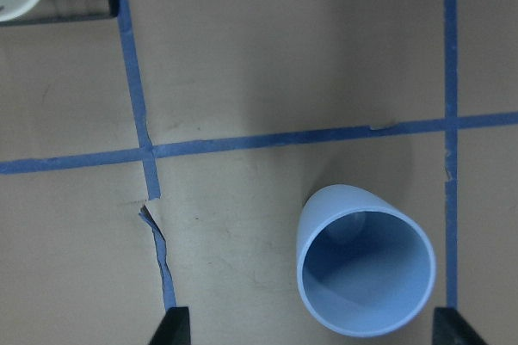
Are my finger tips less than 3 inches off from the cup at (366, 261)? no
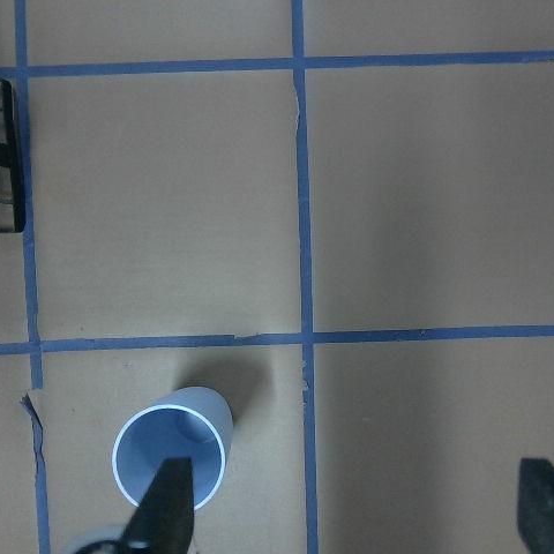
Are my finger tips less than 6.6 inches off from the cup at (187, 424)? no
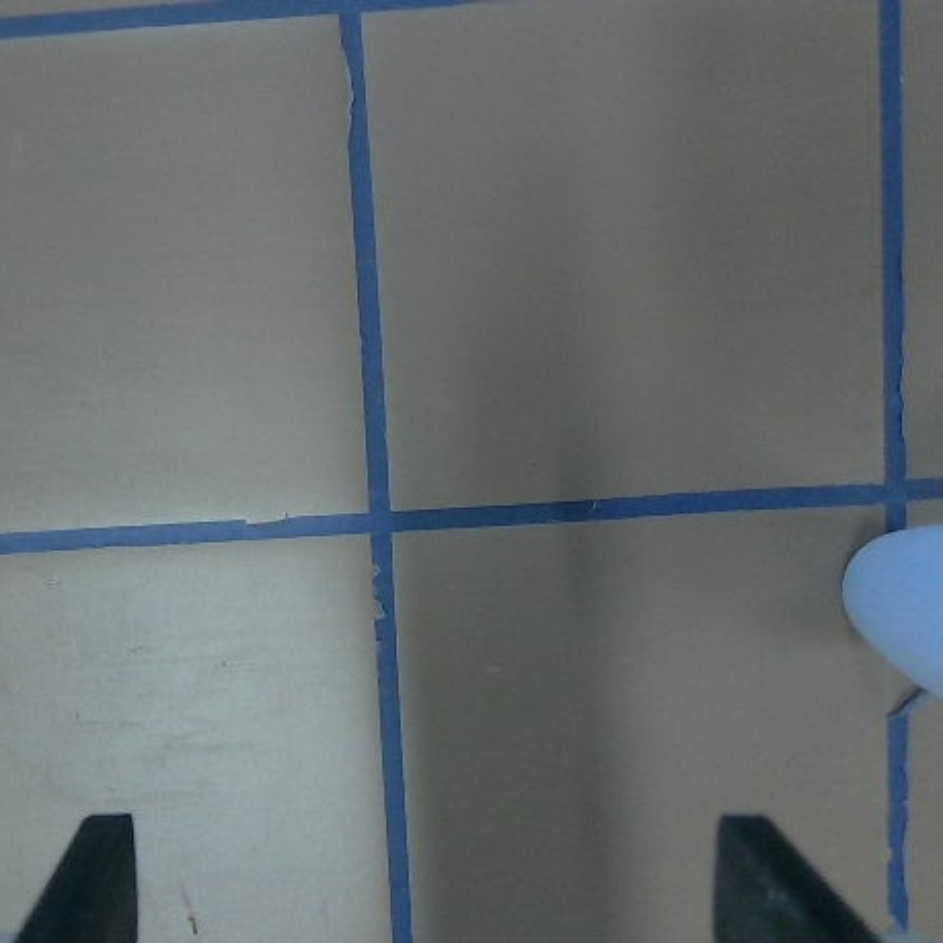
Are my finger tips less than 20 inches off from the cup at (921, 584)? yes
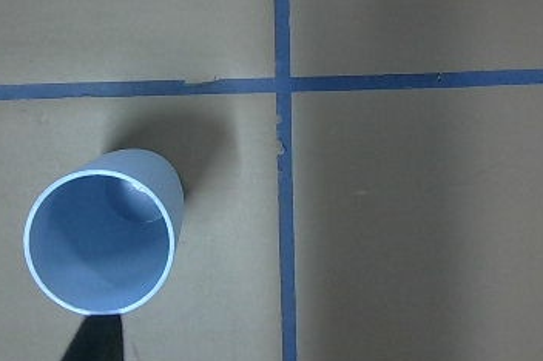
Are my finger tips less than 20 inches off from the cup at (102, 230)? yes
